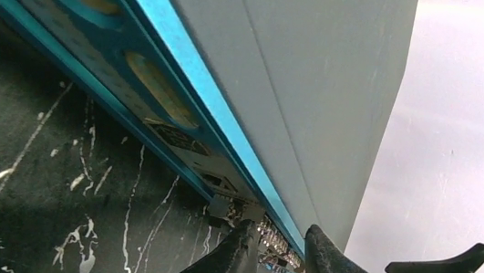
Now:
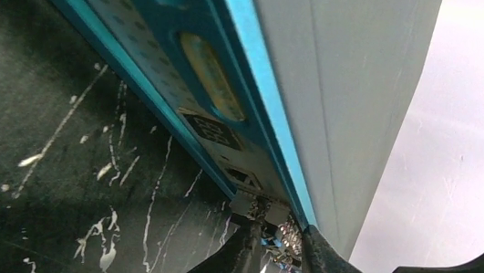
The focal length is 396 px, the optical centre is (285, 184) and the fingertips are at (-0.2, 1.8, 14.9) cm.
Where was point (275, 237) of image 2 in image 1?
[256, 237]
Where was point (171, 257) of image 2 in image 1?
[154, 261]
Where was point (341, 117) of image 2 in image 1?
[306, 118]
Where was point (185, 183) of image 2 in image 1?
[162, 190]
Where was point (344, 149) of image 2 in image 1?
[315, 149]
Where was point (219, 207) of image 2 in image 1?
[200, 211]
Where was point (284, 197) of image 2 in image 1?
[256, 199]
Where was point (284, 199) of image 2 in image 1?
[257, 200]
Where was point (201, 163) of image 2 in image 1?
[176, 170]
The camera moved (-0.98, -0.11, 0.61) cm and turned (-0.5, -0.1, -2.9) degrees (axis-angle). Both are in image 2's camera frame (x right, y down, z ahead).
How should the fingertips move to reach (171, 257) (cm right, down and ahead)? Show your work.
Same point in image 1: (154, 261)
Lens distortion: small
With the camera's turn undone = (154, 261) rotated by (0.5, 0.1, 2.9) degrees = (151, 251)
Disparity in x = 151 - 171 = -20 px
Pixels from centre = 151 - 285 = -134 px
Depth = (focal length × move right - pixels from centre × move ahead) / disparity = (396 × (-0.98) - (-134) × 0.61) / (-20) = (-388.08 - (-81.74)) / (-20) = -306.34 / (-20) = 15.3 cm
Right of the camera = (x - centre x) × depth / focal length = (171 - 285) × 15.3 / 396 = -4.4 cm
Down from the camera = (y - centre y) × depth / focal length = (257 - 184) × 15.3 / 396 = 2.8 cm
Offset = (right, down, depth) - fingertips = (-4.4, 2.8, 15.3) - (-0.2, 1.8, 14.9) = (-4.2, 1.0, 0.4) cm
If I closed now, would that point be between the fingertips? maybe
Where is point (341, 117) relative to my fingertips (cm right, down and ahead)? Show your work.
Same point in image 1: (306, 118)
Lens distortion: small
With the camera's turn undone = (306, 118) rotated by (0.5, 0.1, 2.9) degrees = (310, 116)
Disparity in x = 310 - 341 = -31 px
Pixels from centre = 310 - 285 = 25 px
Depth = (focal length × move right - pixels from centre × move ahead) / disparity = (396 × (-0.98) - 25 × 0.61) / (-31) = (-388.08 - 15.25) / (-31) = -403.33 / (-31) = 13.0 cm
Right of the camera = (x - centre x) × depth / focal length = (341 - 285) × 13.0 / 396 = 1.8 cm
Down from the camera = (y - centre y) × depth / focal length = (117 - 184) × 13.0 / 396 = -2.2 cm
Offset = (right, down, depth) - fingertips = (1.8, -2.2, 13.0) - (-0.2, 1.8, 14.9) = (2.0, -4.0, -1.9) cm
If I closed now, would that point be between the fingertips? no
